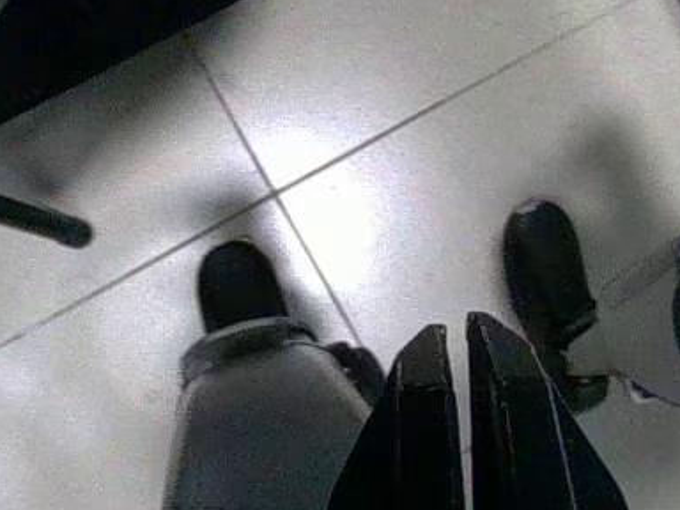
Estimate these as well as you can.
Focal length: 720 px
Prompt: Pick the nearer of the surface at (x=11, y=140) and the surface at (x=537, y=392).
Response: surface at (x=537, y=392)

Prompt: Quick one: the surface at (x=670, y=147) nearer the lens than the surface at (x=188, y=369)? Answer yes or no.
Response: No.

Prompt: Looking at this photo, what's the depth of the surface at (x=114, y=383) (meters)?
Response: 0.609

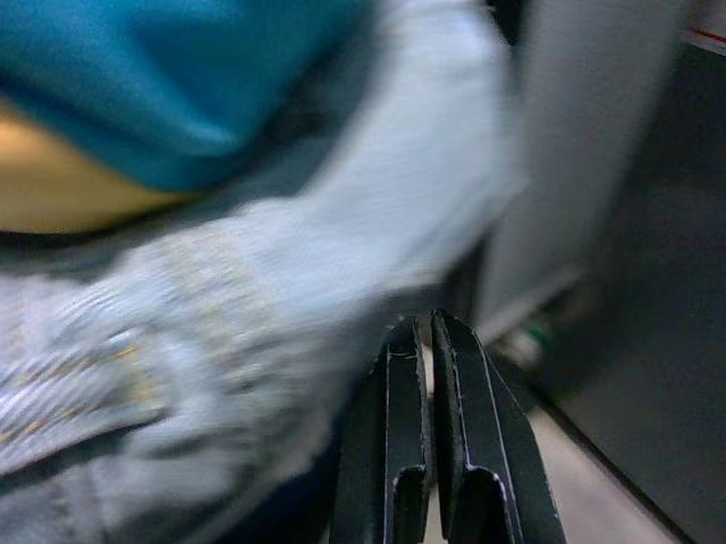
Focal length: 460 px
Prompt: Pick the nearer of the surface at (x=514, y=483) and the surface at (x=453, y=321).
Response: surface at (x=514, y=483)

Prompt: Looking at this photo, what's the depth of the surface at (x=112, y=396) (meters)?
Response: 0.086

